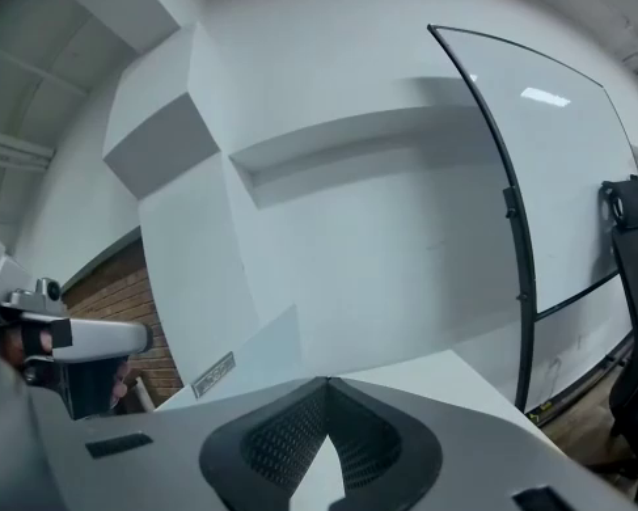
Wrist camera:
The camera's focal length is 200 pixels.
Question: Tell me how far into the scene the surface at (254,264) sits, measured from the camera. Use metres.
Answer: 0.608

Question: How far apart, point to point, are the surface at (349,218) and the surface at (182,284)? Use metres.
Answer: 0.598

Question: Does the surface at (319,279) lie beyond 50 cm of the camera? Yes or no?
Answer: Yes

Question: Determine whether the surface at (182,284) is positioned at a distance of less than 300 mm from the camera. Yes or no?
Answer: No

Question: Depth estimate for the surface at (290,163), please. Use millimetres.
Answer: 723

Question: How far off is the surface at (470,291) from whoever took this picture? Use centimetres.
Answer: 61.0

